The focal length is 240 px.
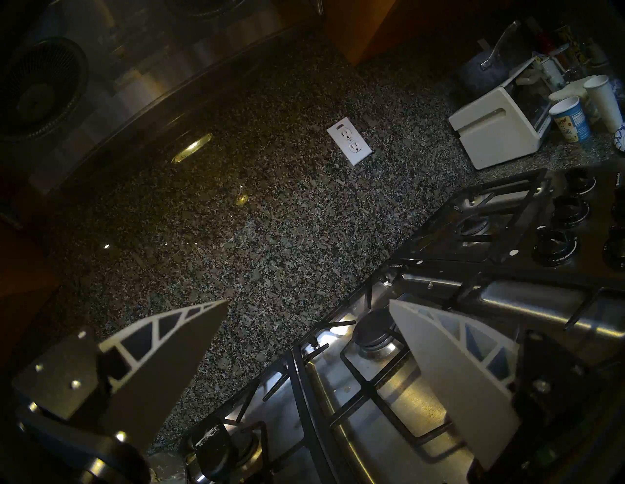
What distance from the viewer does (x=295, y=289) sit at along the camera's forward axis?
1.810ft

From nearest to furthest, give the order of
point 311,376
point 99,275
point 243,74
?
point 311,376 < point 99,275 < point 243,74

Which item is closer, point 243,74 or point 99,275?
point 99,275

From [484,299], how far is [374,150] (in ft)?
1.471

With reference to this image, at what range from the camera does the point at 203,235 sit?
51.0cm

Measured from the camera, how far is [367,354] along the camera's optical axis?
0.355 meters

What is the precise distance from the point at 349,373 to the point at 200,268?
1.210ft

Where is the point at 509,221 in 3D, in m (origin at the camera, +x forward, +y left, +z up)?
(0.341, -0.323, 0.029)

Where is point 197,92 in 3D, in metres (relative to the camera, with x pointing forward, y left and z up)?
(0.483, 0.246, 0.329)

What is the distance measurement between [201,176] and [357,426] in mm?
537

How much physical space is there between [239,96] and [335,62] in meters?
0.274

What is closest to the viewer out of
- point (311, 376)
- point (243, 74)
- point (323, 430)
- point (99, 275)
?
point (323, 430)

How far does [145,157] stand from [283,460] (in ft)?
1.967

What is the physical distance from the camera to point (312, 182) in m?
0.565

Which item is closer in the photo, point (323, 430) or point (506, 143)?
point (323, 430)

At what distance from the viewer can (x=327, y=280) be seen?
1.866 feet

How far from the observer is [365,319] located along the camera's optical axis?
16.04 inches

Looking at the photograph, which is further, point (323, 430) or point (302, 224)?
point (302, 224)

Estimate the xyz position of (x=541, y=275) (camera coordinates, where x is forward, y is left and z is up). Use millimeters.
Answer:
(229, -270, -41)

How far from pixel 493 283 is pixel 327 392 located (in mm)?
278

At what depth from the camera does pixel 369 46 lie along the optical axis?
20.54 inches

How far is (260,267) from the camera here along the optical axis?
53.6cm

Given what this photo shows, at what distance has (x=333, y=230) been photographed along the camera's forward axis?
0.574 m
